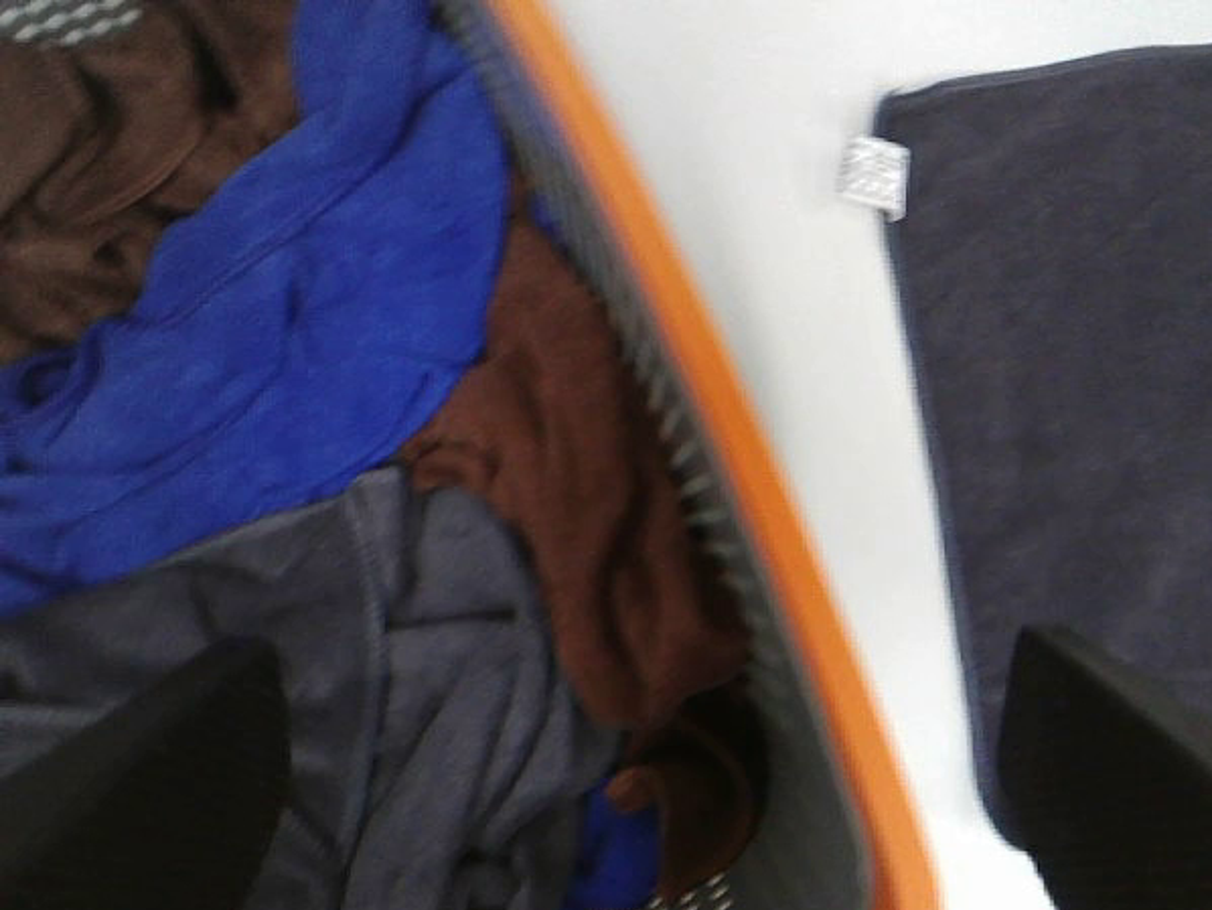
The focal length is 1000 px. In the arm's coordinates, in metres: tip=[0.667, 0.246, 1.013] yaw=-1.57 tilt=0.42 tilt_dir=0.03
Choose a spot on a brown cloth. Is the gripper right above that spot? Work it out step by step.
Brown cloth: pixel (590, 527)
Where the gripper would land: (636, 577)
Gap right in the picture: about -0.015 m
Gap up in the picture: about 0.014 m
Picture right, in the arm's axes = (cos(yaw), sin(yaw)) = (cos(-1.57), sin(-1.57)) = (0.001, -1.000)
Picture up, in the arm's axes = (-sin(yaw), cos(yaw)) = (1.000, 0.001)
Move = gap right * picture right + gap up * picture up = -0.015 * (0.001, -1.000) + 0.014 * (1.000, 0.001) = (0.014, 0.015) m
Goal = tip + move = (0.667, 0.246) + (0.014, 0.015) = (0.681, 0.261) m
Distance to move = sqrt(0.014^2 + 0.015^2) = 0.021 m
Lined up (within 0.02 m)? 0.021 >= 0.02, so no
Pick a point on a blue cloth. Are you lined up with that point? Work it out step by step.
Blue cloth: pixel (266, 345)
Where the gripper would land: (636, 577)
Gap right in the picture: about -0.134 m
Gap up in the picture: about 0.077 m
Picture right, in the arm's axes = (cos(yaw), sin(yaw)) = (cos(-1.57), sin(-1.57)) = (0.001, -1.000)
Picture up, in the arm's axes = (-sin(yaw), cos(yaw)) = (1.000, 0.001)
Move = gap right * picture right + gap up * picture up = -0.134 * (0.001, -1.000) + 0.077 * (1.000, 0.001) = (0.077, 0.134) m
Goal = tip + move = (0.667, 0.246) + (0.077, 0.134) = (0.744, 0.380) m
Distance to move = sqrt(0.077^2 + 0.134^2) = 0.155 m
Lined up (within 0.02 m)? 0.155 >= 0.02, so no
